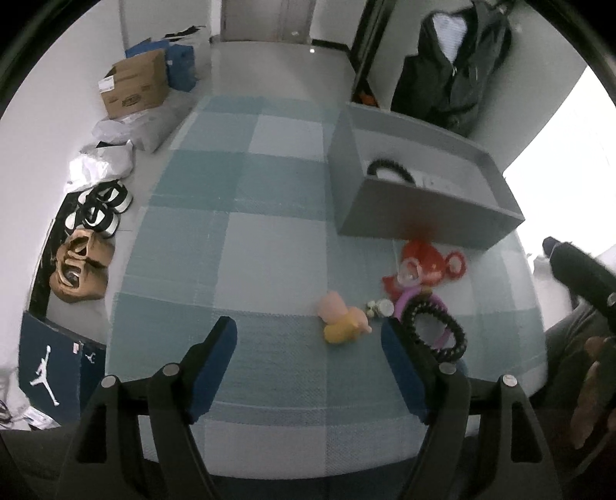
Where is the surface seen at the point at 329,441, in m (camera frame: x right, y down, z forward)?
(0.013, 0.111, 0.116)

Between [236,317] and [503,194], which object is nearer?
[236,317]

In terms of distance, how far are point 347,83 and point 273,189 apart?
59.92 inches

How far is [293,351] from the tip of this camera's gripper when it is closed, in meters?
0.023

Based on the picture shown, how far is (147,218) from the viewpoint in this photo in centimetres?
15.6

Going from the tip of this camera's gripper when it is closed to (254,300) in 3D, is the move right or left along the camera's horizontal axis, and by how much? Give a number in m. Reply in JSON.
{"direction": "left", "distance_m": 0.034}

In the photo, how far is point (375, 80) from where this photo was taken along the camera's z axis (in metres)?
0.976

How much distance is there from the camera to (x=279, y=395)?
0.126 metres

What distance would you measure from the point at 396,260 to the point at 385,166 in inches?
4.15

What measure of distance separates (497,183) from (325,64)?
1814 millimetres

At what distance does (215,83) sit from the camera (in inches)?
38.75

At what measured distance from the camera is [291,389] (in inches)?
5.06

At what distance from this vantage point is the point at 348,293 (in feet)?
0.531

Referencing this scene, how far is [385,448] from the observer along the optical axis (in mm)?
116

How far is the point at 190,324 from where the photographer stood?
0.133 m

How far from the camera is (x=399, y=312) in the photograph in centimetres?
14.9

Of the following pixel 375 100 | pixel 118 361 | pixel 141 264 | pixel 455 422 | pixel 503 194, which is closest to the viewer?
pixel 455 422

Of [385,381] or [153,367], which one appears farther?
[385,381]

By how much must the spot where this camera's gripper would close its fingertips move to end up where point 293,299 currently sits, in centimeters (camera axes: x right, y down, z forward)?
(-0.9, -1.1, 2.3)

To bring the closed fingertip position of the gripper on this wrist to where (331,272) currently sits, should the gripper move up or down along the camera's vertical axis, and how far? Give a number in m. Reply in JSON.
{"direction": "up", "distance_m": 0.028}

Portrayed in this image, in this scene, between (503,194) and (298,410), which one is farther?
(503,194)

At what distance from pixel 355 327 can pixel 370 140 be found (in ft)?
0.564

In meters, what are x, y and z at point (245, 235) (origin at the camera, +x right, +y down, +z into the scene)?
(-0.045, -0.019, 0.166)

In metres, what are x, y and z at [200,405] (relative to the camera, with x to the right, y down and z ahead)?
(-0.035, 0.046, 0.061)

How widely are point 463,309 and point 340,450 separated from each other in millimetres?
150

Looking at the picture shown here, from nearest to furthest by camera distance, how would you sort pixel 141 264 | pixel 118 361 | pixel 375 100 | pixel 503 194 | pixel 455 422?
pixel 455 422 → pixel 118 361 → pixel 141 264 → pixel 503 194 → pixel 375 100

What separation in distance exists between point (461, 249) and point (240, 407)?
0.759 ft
